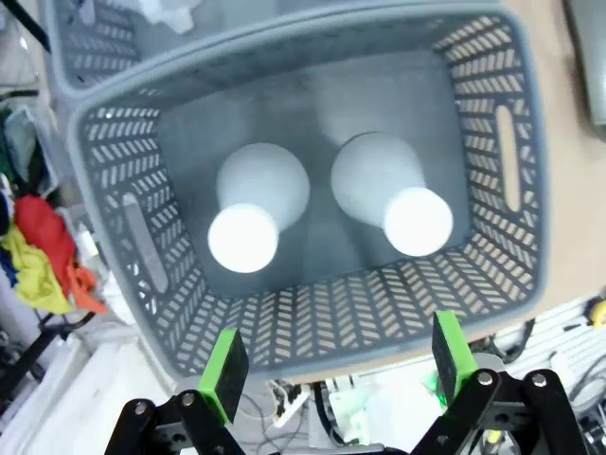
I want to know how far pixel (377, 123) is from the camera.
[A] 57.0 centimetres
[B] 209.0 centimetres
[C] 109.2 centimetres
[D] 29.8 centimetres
[D]

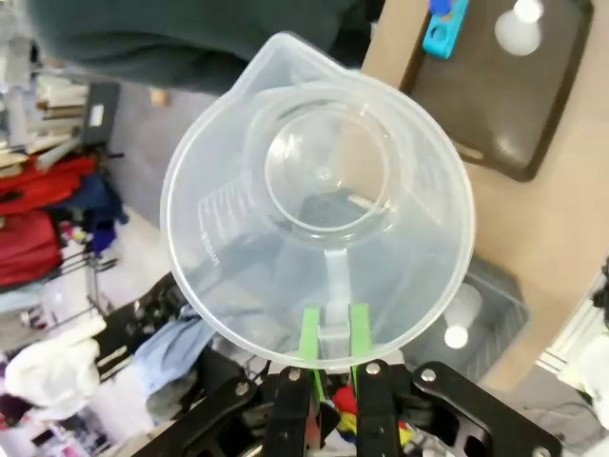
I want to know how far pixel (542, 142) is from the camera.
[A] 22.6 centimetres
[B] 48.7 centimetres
[B]

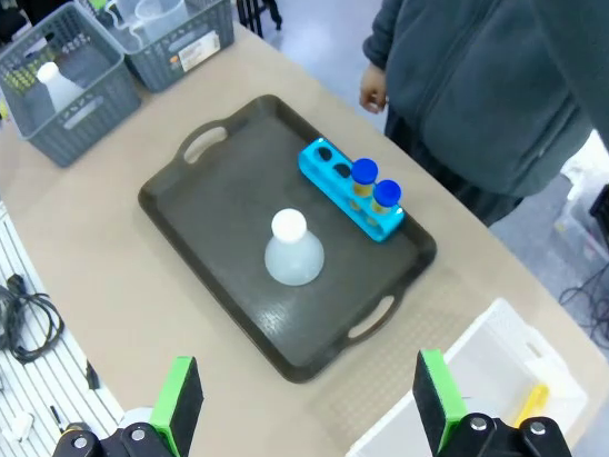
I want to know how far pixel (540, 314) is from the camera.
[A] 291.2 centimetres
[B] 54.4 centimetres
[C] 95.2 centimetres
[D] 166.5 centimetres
[B]

